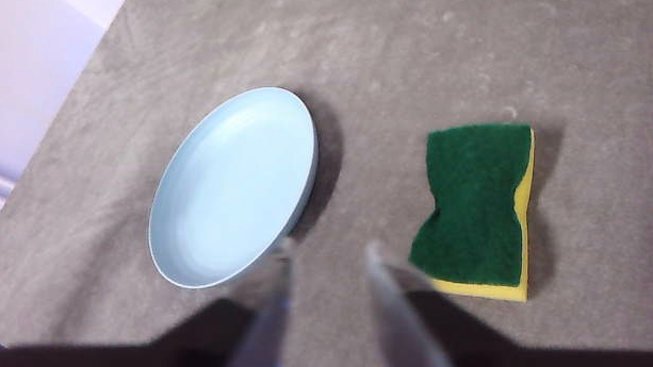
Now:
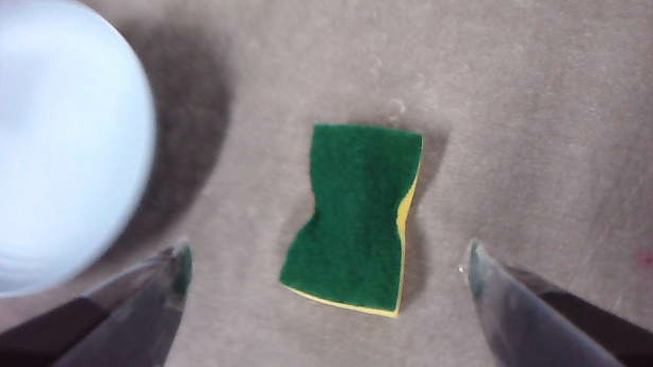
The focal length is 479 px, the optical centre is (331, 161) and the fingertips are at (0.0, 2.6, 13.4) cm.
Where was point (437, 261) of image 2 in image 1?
[564, 247]
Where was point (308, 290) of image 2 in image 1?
[431, 273]
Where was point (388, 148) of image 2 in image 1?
[497, 141]
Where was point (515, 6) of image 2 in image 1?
[617, 6]
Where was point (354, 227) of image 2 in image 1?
[471, 214]
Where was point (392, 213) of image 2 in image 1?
[509, 199]
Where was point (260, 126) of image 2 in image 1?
[384, 150]
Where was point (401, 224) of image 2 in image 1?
[519, 211]
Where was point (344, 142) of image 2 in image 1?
[455, 141]
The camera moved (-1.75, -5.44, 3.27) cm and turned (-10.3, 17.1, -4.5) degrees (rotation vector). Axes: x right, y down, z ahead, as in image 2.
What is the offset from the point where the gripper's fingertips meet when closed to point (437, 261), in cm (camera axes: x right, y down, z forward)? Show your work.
In image 1: (564, 247)
Lens distortion: small
Without the rotation = (564, 247) rotated by (10.3, -17.1, 4.5) degrees = (400, 167)
Parallax in y = 167 - 261 = -94 px
Pixels from centre = 167 - 161 = 6 px
Depth = (focal length · move down - pixels from centre · move ahead) / parallax = (479 · (-5.44) - 6 · 3.27) / (-94) = (-2605.76 - 19.62) / (-94) = -2625.38 / (-94) = 27.9 cm
Right of the camera = (x - centre x) · depth / focal length = (437 - 331) · 27.9 / 479 = 6.2 cm
Down from the camera = (y - centre y) · depth / focal length = (261 - 161) · 27.9 / 479 = 5.8 cm
Offset = (right, down, depth) - fingertips = (6.2, 5.8, 27.9) - (0.0, 2.6, 13.4) = (6.2, 3.2, 14.5) cm
Between the fingers? no
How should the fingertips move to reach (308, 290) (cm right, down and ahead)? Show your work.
In image 1: (431, 273)
Lens distortion: small
Without the rotation = (431, 273) rotated by (10.3, -17.1, 4.5) degrees = (280, 185)
Parallax in y = 185 - 290 = -105 px
Pixels from centre = 185 - 161 = 24 px
Depth = (focal length · move down - pixels from centre · move ahead) / parallax = (479 · (-5.44) - 24 · 3.27) / (-105) = (-2605.76 - 78.48) / (-105) = -2684.24 / (-105) = 25.6 cm
Right of the camera = (x - centre x) · depth / focal length = (308 - 331) · 25.6 / 479 = -1.2 cm
Down from the camera = (y - centre y) · depth / focal length = (290 - 161) · 25.6 / 479 = 6.9 cm
Offset = (right, down, depth) - fingertips = (-1.2, 6.9, 25.6) - (0.0, 2.6, 13.4) = (-1.2, 4.3, 12.2) cm
Between the fingers? no
